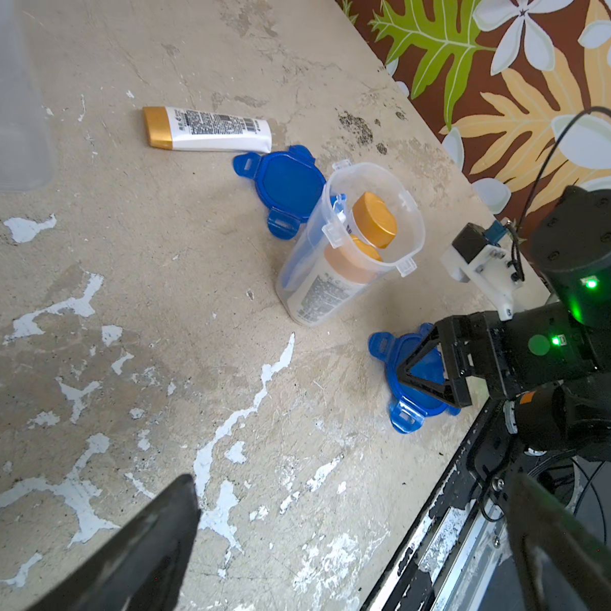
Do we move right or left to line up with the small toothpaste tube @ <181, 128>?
Left, that's it.
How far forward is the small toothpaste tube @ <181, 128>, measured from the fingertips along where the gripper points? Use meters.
Roughly 0.299 m.
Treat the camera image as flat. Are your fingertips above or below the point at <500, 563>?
In the camera image, the fingertips are above the point at <500, 563>.
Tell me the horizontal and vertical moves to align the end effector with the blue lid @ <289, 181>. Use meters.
The offset is 0.071 m to the left and 0.027 m up.
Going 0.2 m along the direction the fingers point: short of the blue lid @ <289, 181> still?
Yes
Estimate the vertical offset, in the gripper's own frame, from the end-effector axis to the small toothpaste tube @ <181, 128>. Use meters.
In the gripper's own frame, the vertical correction needed to align with the small toothpaste tube @ <181, 128> is 0.079 m up.
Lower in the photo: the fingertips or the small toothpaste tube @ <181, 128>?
The fingertips are lower in the photo.
